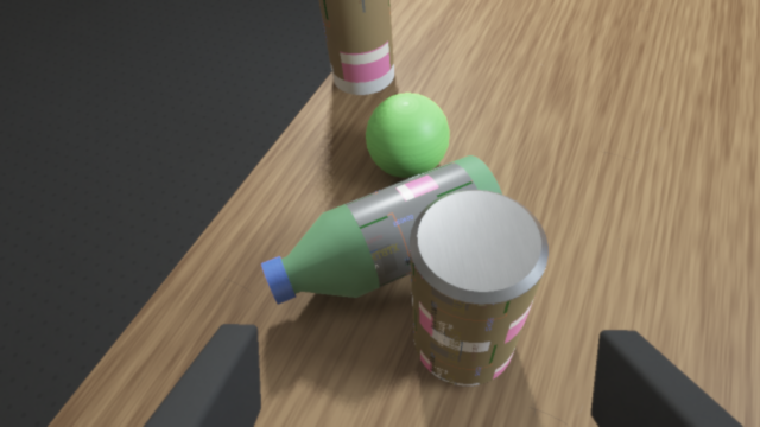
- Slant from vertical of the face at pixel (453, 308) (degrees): 0
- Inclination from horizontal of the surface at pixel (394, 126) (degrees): 35
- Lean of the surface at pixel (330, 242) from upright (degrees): 59
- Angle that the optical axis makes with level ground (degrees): 53
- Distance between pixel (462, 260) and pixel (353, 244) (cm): 10
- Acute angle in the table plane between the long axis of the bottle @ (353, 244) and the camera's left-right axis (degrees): 24
